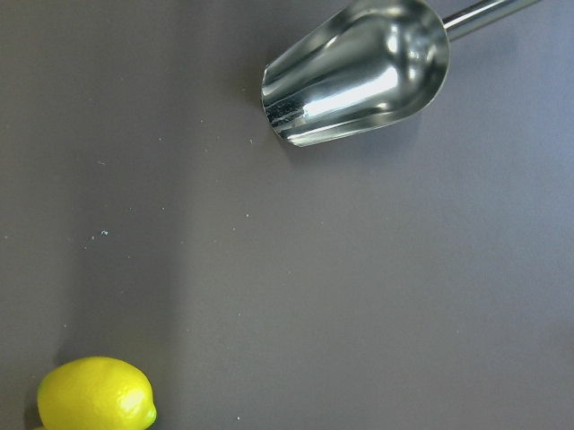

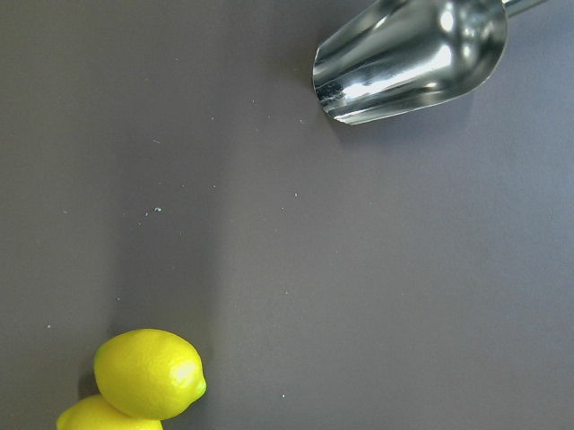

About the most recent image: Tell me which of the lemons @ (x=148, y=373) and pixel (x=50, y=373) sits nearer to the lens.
the lemons @ (x=148, y=373)

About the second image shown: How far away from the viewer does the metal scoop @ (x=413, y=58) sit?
328 millimeters

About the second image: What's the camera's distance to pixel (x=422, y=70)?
329 millimeters

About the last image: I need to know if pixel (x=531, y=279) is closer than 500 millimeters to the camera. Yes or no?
yes

